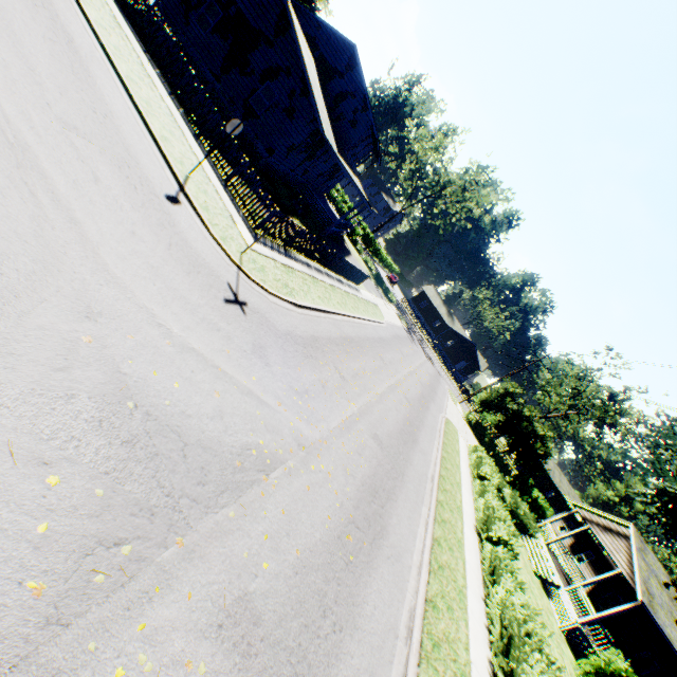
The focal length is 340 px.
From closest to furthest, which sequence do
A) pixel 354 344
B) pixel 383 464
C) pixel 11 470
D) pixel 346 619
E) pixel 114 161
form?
pixel 11 470
pixel 346 619
pixel 114 161
pixel 383 464
pixel 354 344

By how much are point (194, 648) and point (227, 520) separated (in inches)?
56.5

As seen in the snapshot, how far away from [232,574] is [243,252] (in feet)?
28.3

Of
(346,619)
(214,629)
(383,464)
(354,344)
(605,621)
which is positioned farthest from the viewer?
(605,621)

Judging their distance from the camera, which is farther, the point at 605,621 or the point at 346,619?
the point at 605,621

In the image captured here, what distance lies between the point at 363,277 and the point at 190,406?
22054 millimetres

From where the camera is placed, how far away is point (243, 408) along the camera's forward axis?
660cm

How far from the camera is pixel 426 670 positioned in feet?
21.8

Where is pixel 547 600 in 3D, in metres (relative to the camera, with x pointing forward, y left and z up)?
(20.58, -12.70, -15.92)

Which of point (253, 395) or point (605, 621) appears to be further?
point (605, 621)

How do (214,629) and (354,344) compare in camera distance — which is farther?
(354,344)

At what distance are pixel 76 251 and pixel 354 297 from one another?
1869 centimetres

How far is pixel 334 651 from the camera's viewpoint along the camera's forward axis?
5184 millimetres

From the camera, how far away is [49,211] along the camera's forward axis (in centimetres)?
533

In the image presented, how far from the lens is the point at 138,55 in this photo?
1330cm

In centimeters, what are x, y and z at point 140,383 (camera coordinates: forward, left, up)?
(495, 290, -66)

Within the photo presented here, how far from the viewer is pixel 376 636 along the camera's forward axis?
6.14 m

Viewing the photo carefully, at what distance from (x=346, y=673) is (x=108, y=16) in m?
21.1

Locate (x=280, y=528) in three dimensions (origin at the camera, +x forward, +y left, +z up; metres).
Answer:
(5.66, 0.96, -3.18)

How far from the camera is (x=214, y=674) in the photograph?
3.66m

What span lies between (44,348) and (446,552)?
12.0 m

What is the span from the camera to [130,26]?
1470 centimetres

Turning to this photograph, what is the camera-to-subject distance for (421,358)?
37.2 m
